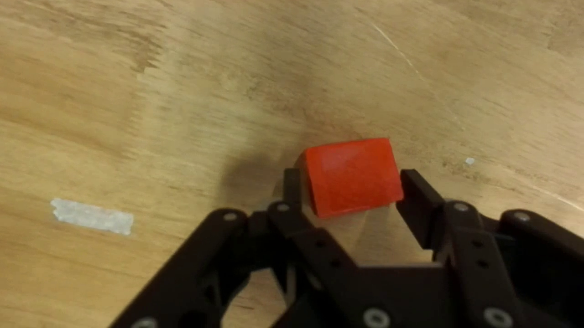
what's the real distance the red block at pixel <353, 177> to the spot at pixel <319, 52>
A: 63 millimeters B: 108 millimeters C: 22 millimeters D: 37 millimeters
A
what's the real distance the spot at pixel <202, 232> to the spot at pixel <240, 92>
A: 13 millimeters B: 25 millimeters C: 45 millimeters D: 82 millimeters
D
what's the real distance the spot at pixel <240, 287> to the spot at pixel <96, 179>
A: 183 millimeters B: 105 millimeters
B
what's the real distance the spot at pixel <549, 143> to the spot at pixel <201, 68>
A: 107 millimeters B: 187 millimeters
B
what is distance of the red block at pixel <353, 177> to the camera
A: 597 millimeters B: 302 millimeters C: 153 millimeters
C
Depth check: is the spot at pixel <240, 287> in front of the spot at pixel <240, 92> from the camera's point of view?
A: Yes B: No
A
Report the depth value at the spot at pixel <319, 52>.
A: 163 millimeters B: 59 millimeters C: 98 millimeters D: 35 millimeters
A
